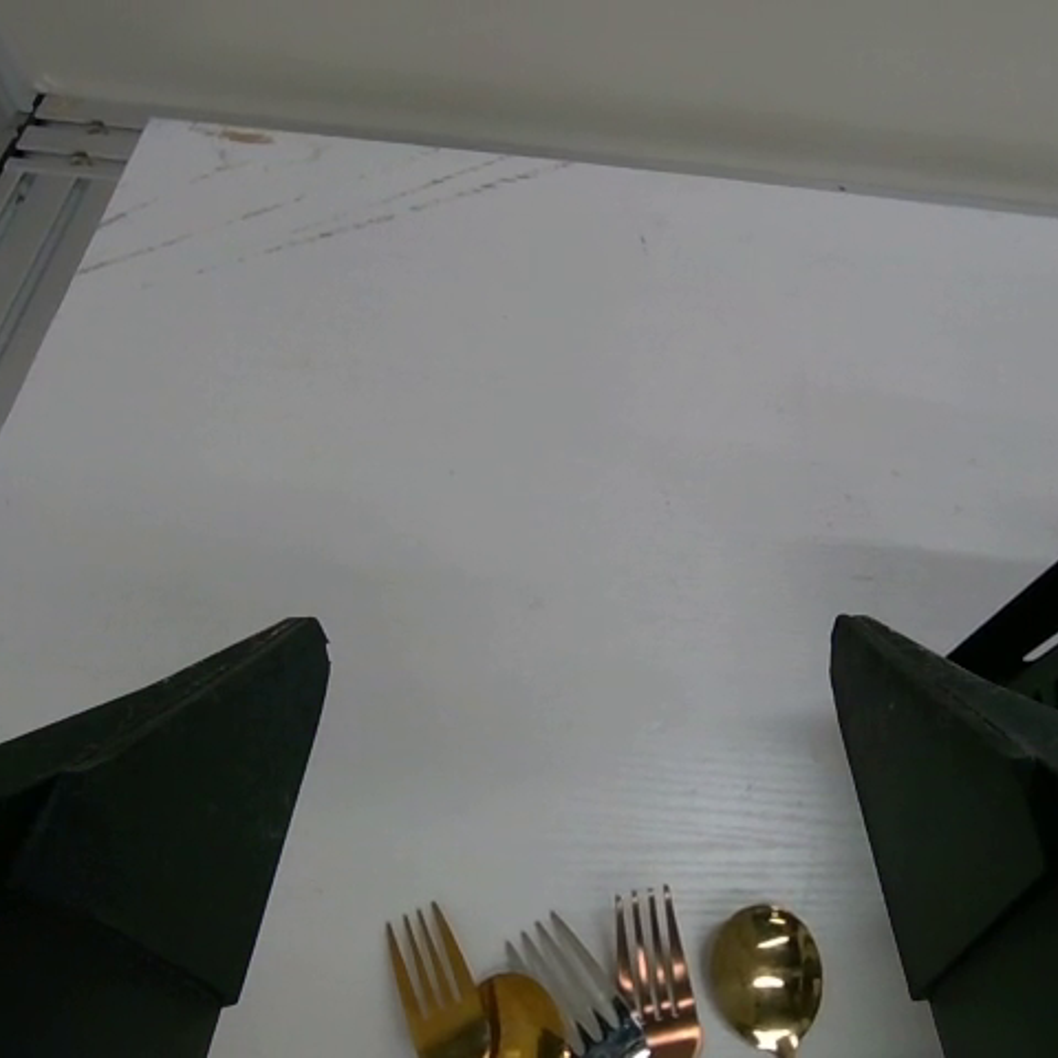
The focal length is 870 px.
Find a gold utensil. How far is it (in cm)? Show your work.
Location: (450, 1026)
Edges: (402, 998), (469, 977)
Apparent size = √((469 − 402)² + (998 − 977)²) = 70 px
Physical size ≈ 2.3 cm
Depth = focal length × physical size / apparent size = 870 × 2.3 / 70 = 28.6 cm
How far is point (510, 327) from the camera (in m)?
0.447
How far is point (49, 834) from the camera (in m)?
0.078
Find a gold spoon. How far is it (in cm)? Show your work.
Location: (768, 975)
Edges: (713, 981), (821, 981)
Apparent size = 821 − 713 = 108 px
Physical size ≈ 3.7 cm
Depth = focal length × physical size / apparent size = 870 × 3.7 / 108 = 29.8 cm
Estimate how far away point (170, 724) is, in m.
0.099
